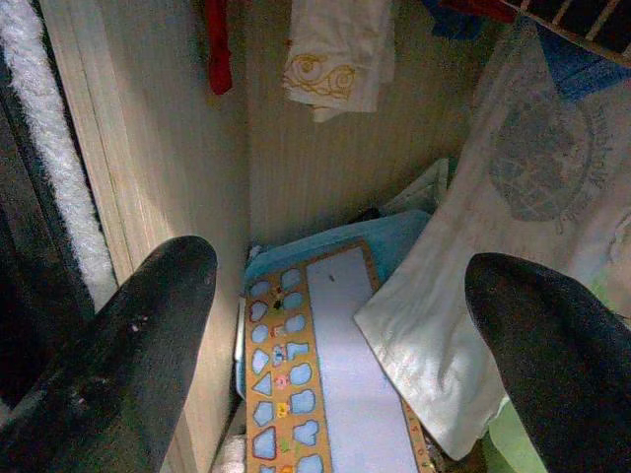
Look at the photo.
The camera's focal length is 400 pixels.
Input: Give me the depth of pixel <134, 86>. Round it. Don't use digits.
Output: Twenty-two centimetres.
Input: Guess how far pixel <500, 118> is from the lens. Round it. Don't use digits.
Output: Forty centimetres.
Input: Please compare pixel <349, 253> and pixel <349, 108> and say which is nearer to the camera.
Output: Pixel <349, 108>.
